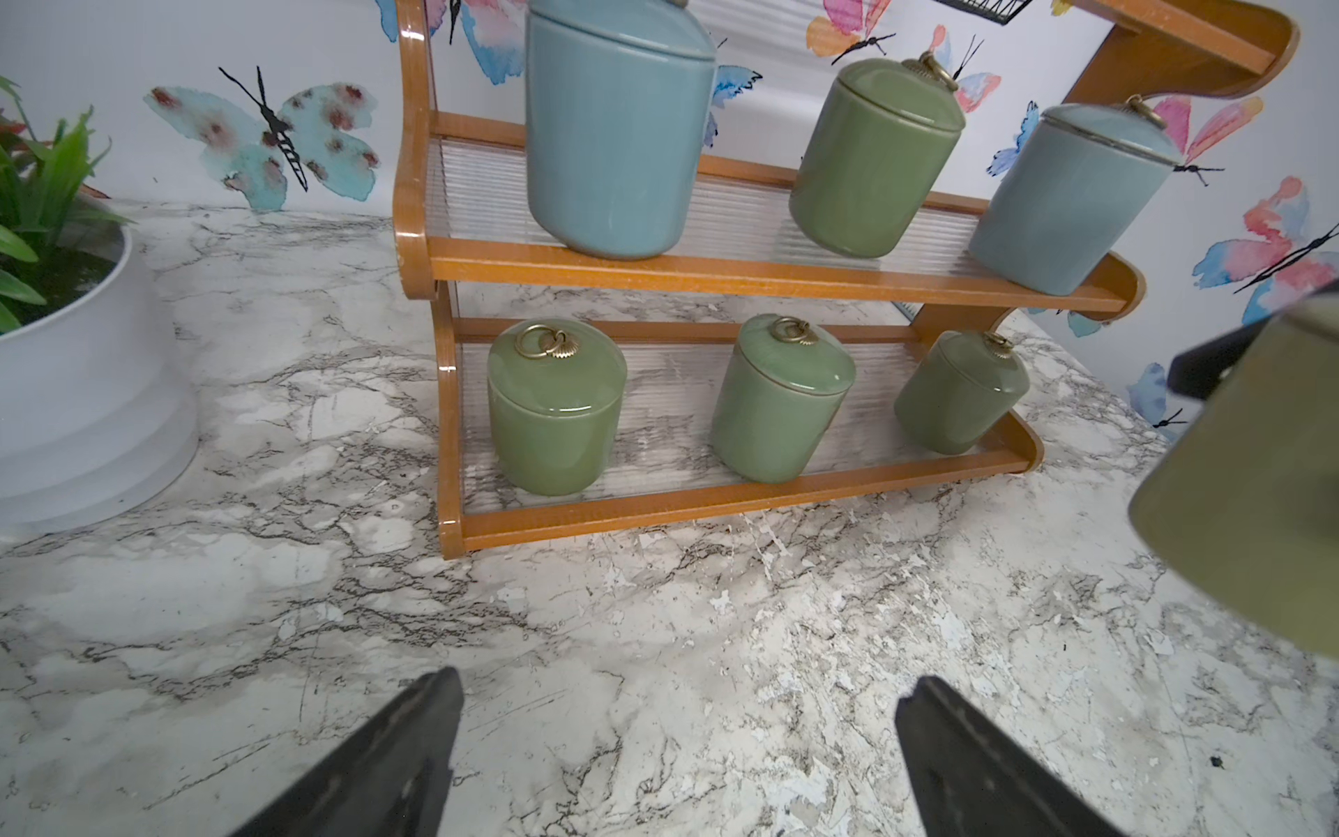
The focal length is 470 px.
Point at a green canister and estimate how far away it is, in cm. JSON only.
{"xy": [788, 381], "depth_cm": 28.0}
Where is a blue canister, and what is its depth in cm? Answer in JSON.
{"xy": [621, 59], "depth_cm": 16.0}
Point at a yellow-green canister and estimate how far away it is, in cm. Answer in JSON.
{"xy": [890, 126], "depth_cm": 23.8}
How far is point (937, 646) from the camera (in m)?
0.31
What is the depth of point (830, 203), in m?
0.27
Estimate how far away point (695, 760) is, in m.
0.24
